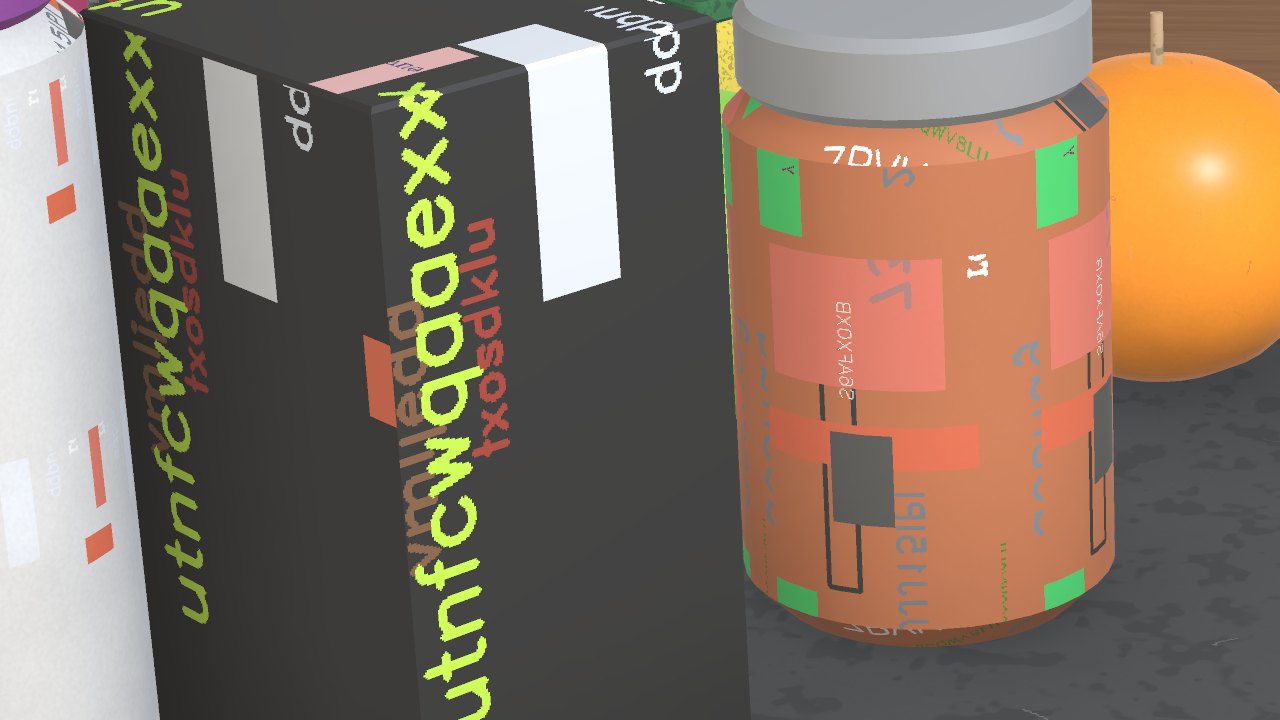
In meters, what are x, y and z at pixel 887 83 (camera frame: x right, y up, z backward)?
(0.040, 0.044, -0.629)

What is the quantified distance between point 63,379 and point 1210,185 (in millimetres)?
251

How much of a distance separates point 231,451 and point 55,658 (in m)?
0.041

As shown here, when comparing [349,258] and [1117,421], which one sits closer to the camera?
[349,258]

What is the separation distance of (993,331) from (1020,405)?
15 mm

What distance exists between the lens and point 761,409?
2.177ft

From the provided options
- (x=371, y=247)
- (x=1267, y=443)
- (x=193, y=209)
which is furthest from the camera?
(x=1267, y=443)

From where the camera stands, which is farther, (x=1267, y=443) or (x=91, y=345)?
(x=1267, y=443)

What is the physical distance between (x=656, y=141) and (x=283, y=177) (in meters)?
0.056

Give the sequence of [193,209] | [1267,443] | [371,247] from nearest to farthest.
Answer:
[371,247] → [193,209] → [1267,443]

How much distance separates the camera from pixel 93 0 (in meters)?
0.743

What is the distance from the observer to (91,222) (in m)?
0.591

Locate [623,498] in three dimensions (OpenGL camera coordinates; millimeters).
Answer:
(-2, -21, -594)

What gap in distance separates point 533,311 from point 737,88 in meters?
0.363

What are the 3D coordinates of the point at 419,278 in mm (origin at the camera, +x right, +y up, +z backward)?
(-31, 12, -559)

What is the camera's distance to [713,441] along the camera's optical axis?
60.3 cm

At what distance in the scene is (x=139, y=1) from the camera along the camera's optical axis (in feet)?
1.993

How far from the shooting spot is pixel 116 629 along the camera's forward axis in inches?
23.96

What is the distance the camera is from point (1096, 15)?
103.9 cm

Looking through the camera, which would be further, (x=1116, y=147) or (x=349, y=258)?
(x=1116, y=147)

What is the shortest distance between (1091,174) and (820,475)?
6.8 centimetres

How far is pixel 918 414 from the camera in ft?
2.120

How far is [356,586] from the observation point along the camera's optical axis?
58.4 centimetres
